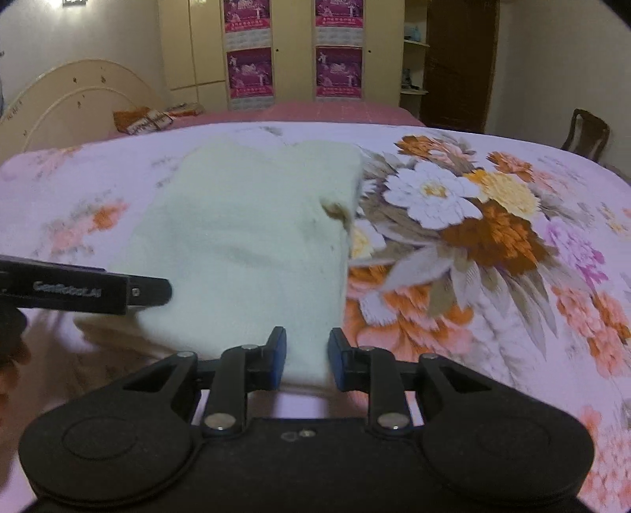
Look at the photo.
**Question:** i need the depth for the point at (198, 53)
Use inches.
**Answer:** 74.7

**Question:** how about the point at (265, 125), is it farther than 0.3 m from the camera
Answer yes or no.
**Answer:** yes

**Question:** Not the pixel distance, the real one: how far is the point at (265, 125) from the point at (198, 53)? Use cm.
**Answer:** 230.7

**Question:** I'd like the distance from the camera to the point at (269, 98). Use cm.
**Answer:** 222.7

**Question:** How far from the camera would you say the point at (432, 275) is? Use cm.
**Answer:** 21.1

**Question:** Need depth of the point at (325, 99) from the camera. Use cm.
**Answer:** 222.9

